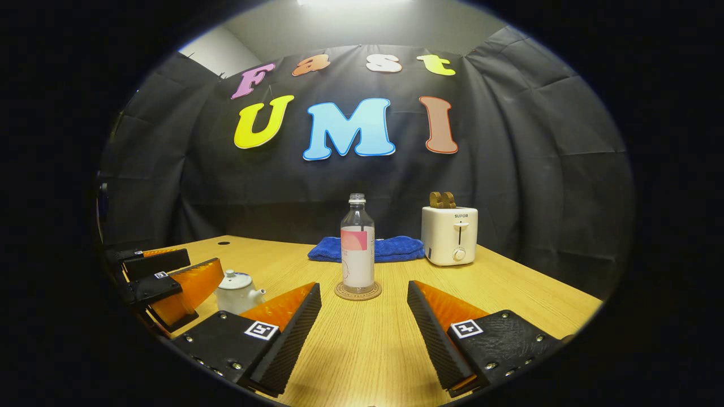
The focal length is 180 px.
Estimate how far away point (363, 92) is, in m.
0.637
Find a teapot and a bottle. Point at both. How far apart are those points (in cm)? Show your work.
Teapot: pixel (240, 297), depth ~ 15.8 cm
Bottle: pixel (358, 224), depth ~ 28.0 cm
Gap in the image plane ~ 17.6 cm
Depth gap = 28.0 - 15.8 = 12.2 cm
Total distance = sqrt(gap in the image plane**2 + depth gap**2) = sqrt(17.6**2 + 12.2**2) = 21.4 cm
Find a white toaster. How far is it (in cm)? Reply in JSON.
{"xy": [448, 239], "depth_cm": 38.7}
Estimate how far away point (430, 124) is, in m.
0.616
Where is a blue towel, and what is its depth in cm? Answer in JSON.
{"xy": [398, 249], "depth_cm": 49.2}
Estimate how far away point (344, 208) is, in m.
0.671
